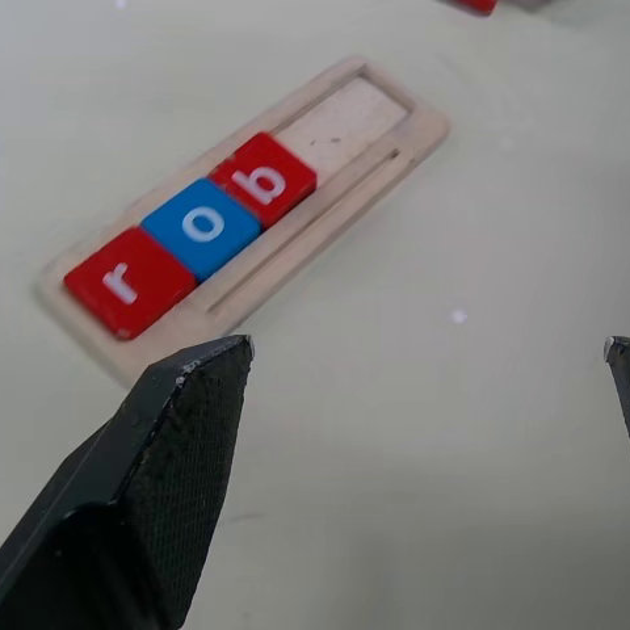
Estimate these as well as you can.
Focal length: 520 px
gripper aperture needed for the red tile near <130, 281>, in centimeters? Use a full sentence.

The breadth of the red tile near <130, 281> is about 3.2 cm.

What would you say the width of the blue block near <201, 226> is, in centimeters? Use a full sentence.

The estimated width of the blue block near <201, 226> is 3.2 cm.

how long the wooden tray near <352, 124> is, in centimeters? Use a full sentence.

The span of the wooden tray near <352, 124> along its longest direction is 17.2 cm.

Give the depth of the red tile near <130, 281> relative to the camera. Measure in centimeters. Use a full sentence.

The camera is separated from the red tile near <130, 281> by 17.6 cm.

